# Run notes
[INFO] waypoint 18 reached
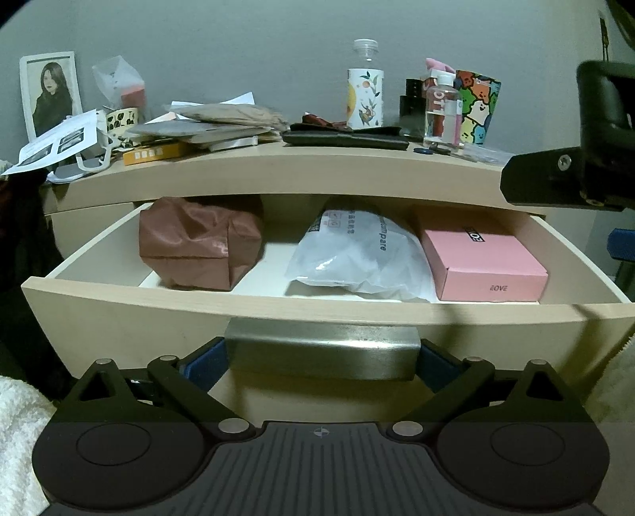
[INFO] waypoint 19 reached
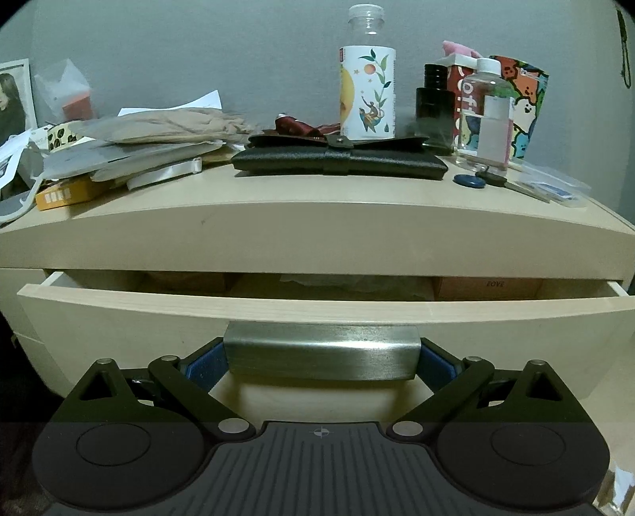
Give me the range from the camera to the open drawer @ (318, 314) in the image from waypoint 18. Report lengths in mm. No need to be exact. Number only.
138
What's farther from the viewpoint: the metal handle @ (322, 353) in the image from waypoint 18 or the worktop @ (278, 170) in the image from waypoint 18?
worktop
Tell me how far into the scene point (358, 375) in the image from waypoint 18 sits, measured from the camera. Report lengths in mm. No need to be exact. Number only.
124
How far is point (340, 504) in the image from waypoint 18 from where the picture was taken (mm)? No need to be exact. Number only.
38
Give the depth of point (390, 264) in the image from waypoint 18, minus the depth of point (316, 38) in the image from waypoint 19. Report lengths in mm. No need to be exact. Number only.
-114
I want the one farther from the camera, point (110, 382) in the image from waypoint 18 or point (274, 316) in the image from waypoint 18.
point (274, 316) in the image from waypoint 18
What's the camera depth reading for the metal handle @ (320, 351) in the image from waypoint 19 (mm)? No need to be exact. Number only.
121
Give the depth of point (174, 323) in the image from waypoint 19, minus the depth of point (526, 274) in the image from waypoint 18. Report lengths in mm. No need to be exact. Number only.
-135
